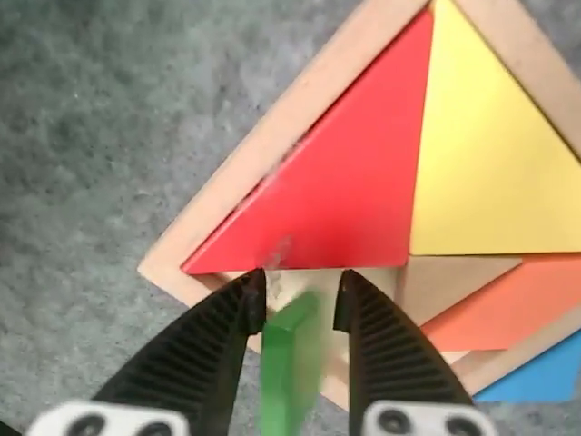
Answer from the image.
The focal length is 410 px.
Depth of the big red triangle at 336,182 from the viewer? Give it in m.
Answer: I'd say 0.121 metres.
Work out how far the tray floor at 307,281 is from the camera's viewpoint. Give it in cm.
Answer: The depth is 14.5 centimetres.
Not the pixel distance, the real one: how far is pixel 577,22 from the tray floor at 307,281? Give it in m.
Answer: 0.109 metres or so.
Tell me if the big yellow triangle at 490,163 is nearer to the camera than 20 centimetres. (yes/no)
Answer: Yes.
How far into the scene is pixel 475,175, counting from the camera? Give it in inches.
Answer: Close to 4.8 inches.
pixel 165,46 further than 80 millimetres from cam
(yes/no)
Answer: Yes.
